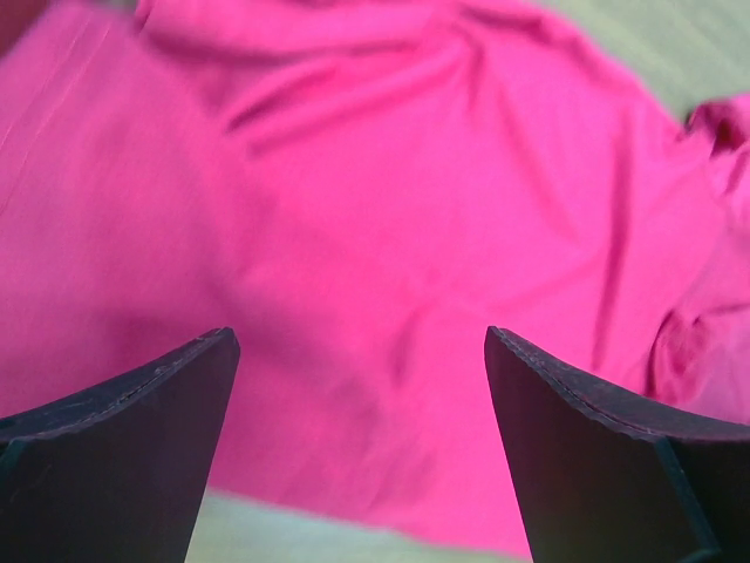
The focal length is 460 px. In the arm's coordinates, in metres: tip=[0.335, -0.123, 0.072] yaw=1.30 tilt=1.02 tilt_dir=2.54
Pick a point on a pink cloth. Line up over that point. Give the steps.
Pink cloth: at (358, 184)
Going straight down, the gripper lands at: (302, 331)
Error right in the picture ≈ 0.026 m
Error up in the picture ≈ 0.067 m
Picture right, in the arm's axes = (cos(yaw), sin(yaw)) = (cos(1.30), sin(1.30)) = (0.267, 0.964)
Picture up, in the arm's axes = (-sin(yaw), cos(yaw)) = (-0.964, 0.267)
Move = error right * picture right + error up * picture up = 0.026 * (0.267, 0.964) + 0.067 * (-0.964, 0.267) = (-0.058, 0.043) m
Target = tip + move = (0.335, -0.123) + (-0.058, 0.043) = (0.277, -0.080) m
Length of the move = sqrt((-0.058)^2 + 0.043^2) = 0.072 m
Already lined up (within 0.02 m)? 0.072 >= 0.02, so no
